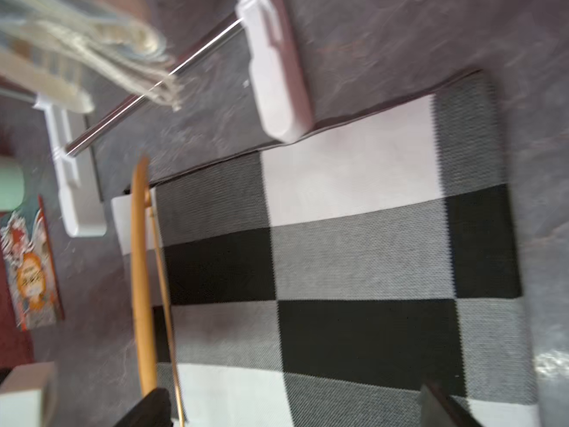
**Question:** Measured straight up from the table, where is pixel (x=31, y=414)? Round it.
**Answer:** approximately 0.20 m

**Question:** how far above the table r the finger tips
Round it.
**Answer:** approximately 0.19 m

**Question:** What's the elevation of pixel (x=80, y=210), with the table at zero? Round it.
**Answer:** approximately 0.03 m

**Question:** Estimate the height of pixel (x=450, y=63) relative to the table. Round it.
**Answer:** approximately 0.00 m

